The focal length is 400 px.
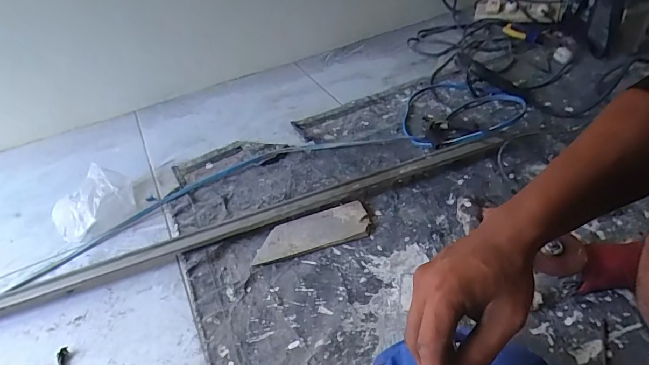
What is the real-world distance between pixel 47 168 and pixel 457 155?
0.958m

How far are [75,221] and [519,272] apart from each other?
0.799 metres

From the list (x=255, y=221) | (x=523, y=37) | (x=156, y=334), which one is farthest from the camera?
(x=523, y=37)

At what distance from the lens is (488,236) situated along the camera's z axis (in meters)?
0.318

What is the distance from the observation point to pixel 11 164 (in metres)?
1.016

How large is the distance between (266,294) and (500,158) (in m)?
0.527

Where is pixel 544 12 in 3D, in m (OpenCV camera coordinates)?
(0.646, -0.498, 1.185)

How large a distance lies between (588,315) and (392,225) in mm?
320

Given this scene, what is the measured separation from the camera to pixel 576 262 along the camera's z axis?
0.547 meters

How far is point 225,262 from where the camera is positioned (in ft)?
2.344

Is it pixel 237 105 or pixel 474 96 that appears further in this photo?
pixel 237 105

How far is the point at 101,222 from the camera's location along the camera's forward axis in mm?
788

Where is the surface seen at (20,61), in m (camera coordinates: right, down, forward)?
(-0.790, -0.313, 1.049)

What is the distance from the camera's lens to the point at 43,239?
0.813m

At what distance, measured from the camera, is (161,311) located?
657 mm

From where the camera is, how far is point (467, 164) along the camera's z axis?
831 millimetres

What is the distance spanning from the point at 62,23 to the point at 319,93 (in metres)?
0.639

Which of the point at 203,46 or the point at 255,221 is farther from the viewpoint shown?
the point at 203,46

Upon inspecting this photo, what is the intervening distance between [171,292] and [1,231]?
1.500 ft

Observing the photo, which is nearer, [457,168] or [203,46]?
[457,168]

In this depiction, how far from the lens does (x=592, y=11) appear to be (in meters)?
1.115

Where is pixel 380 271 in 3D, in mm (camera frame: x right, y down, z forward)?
(93, 147, 670)

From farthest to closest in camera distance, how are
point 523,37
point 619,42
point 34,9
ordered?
point 523,37 → point 619,42 → point 34,9
